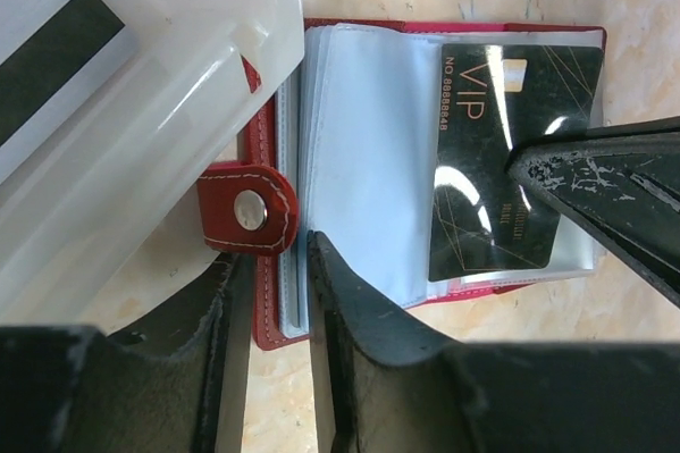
Still short of the black credit card seen at (518, 89) after the jaws advance 1 inch straight ahead?

yes

What's the horizontal offset of the black credit card seen at (518, 89) from the tool tip in this view in inches?

3.4 right

